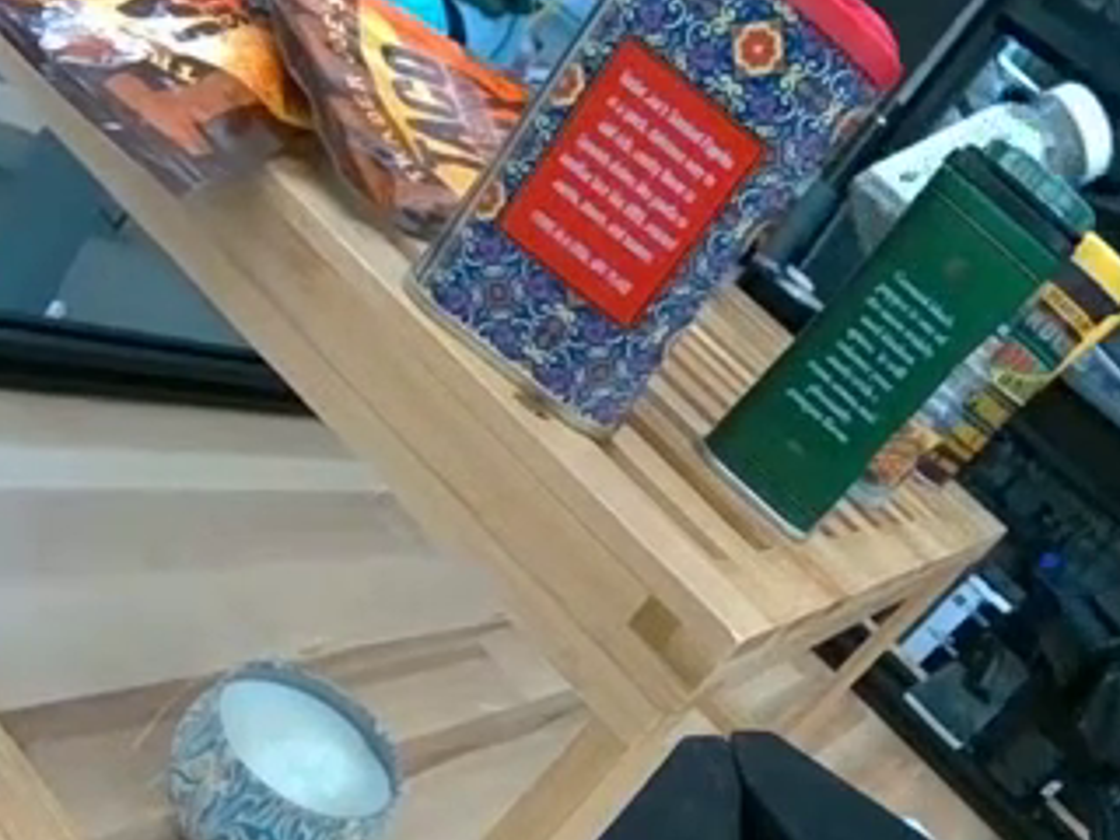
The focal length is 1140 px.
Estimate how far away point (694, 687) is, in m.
0.180
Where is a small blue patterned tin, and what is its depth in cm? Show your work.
Location: (705, 96)
Edge pixels: (549, 78), (747, 241)
Size in the image = √((747 - 549)² + (241 - 78)²) = 256 px
Real size ≈ 4.2 cm
Distance = focal length × real size / size in the image = 1140 × 4.2 / 256 = 18.7 cm
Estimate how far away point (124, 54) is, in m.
0.198
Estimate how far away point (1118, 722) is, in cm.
70.0
